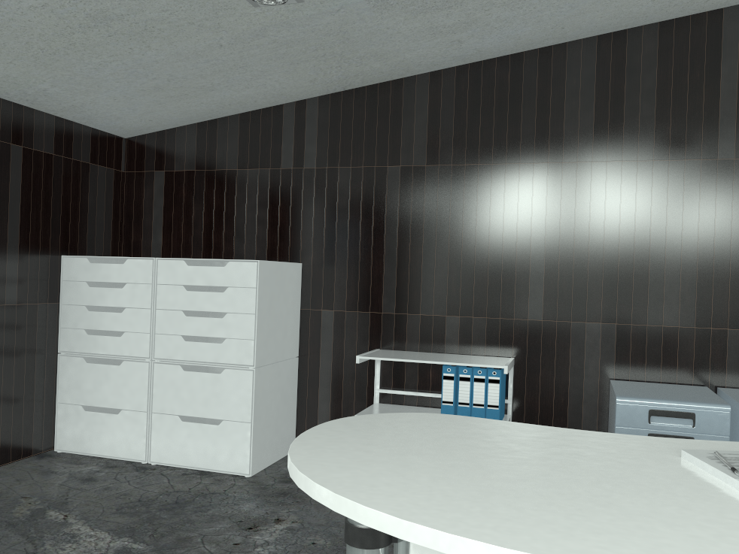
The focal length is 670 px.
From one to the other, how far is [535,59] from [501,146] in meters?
0.52

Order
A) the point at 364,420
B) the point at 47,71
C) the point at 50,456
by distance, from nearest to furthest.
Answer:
the point at 364,420
the point at 47,71
the point at 50,456

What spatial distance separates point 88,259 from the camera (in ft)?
13.5

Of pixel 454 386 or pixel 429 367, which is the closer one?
pixel 454 386

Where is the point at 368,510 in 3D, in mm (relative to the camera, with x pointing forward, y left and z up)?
(1040, 2, -364)

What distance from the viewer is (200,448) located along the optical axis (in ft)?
12.0

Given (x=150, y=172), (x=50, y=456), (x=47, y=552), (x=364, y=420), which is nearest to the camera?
(x=364, y=420)

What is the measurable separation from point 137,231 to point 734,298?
3.61 meters

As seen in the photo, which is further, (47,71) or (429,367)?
(429,367)

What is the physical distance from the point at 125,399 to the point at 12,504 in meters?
0.85

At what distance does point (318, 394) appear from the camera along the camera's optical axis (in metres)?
4.10

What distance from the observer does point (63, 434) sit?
3.93 m

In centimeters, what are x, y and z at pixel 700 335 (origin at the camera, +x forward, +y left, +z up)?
(347, -172, -30)

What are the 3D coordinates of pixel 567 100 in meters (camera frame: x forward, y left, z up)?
(3.70, -1.09, 0.98)

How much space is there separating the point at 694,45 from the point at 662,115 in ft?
1.30

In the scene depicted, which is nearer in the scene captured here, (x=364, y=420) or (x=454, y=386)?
(x=364, y=420)

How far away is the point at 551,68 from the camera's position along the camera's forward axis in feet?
12.3

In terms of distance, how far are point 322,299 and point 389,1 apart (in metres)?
1.80

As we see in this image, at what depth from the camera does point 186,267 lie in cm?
368

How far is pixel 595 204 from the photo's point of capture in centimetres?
363

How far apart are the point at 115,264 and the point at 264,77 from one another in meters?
1.36

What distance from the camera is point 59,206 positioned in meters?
3.96

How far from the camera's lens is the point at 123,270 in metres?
3.80
